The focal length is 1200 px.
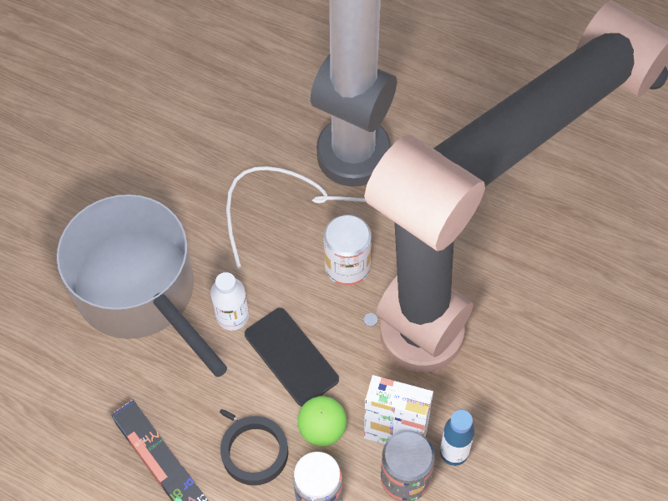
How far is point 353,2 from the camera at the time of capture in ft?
5.40

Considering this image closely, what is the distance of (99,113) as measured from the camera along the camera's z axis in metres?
2.10

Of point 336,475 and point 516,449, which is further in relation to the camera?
point 516,449

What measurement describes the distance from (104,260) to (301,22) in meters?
0.58

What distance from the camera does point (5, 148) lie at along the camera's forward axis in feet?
6.79

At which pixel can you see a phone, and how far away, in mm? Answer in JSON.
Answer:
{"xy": [291, 356], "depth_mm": 1869}

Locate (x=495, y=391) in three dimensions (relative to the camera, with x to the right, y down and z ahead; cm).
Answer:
(24.9, 21.7, 184.6)

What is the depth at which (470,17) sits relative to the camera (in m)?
2.19

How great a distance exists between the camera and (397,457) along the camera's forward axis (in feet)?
5.53

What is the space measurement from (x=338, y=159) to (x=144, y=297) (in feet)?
1.29

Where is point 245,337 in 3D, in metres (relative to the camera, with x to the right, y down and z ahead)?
(-0.139, 0.137, 1.889)

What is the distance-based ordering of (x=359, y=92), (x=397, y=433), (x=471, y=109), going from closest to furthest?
(x=397, y=433) → (x=359, y=92) → (x=471, y=109)

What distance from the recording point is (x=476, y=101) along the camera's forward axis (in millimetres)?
2102

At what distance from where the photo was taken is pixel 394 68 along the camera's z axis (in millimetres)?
2138

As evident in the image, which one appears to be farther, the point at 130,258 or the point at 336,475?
the point at 130,258

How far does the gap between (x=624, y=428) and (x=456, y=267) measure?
36.7 centimetres

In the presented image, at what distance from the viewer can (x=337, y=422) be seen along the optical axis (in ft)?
5.79

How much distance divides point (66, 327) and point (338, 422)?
473 millimetres
